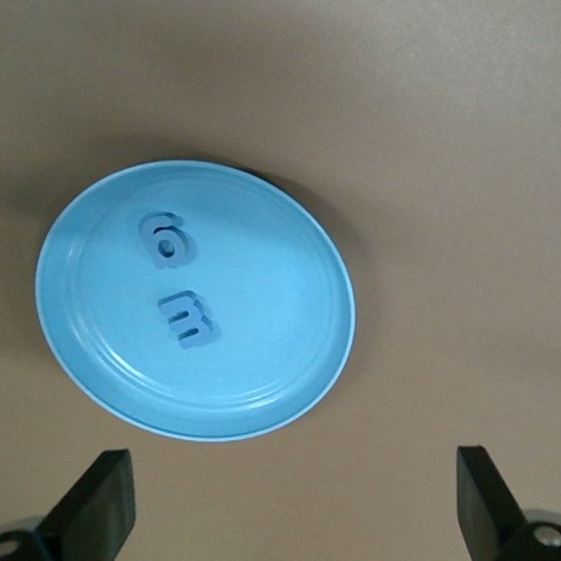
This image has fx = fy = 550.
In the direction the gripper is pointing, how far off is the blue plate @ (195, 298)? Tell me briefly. Close to 0.192 m.
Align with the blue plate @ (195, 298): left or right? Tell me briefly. It's left for the blue plate @ (195, 298).
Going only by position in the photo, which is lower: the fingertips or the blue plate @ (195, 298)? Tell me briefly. In the photo, the fingertips appear lower than the blue plate @ (195, 298).
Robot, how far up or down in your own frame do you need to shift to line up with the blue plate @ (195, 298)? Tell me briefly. Just 0.010 m up.
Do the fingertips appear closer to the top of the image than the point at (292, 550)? Yes.
